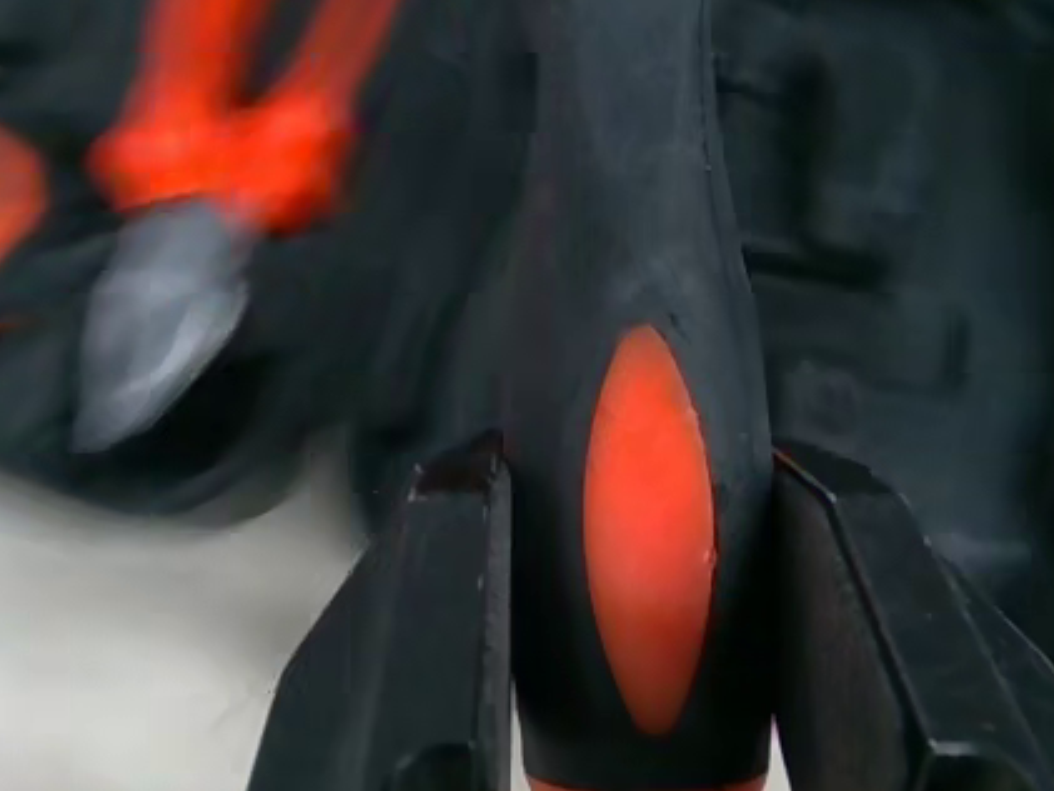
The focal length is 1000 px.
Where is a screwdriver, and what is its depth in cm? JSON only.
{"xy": [637, 399], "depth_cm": 7.8}
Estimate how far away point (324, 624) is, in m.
0.067
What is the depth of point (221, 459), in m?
0.174
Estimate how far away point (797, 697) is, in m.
0.075
